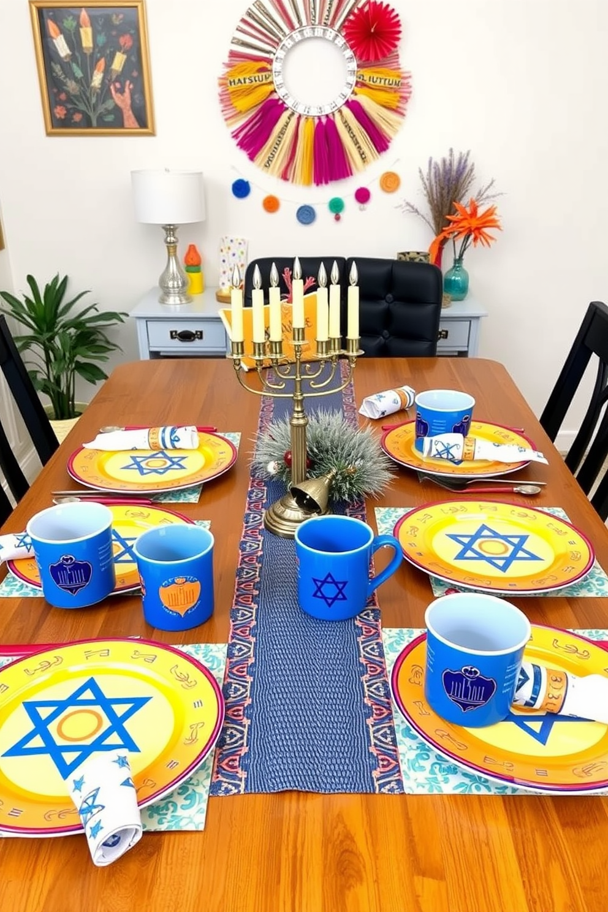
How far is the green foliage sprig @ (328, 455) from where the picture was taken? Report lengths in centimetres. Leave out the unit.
174.1

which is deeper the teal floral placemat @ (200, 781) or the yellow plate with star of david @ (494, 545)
yellow plate with star of david

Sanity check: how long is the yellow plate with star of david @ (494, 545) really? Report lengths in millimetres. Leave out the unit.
279

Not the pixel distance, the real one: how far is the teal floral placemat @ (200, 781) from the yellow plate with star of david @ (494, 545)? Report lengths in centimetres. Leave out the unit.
57.9

